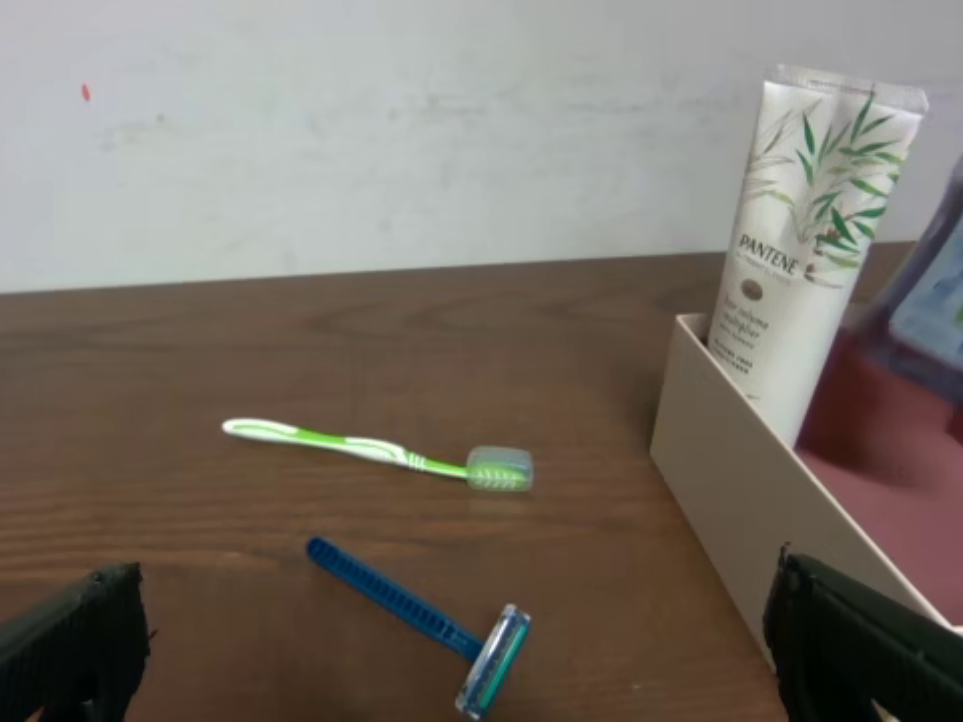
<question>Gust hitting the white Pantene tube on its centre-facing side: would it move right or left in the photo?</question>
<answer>right</answer>
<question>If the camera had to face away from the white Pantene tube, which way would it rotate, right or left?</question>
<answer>left</answer>
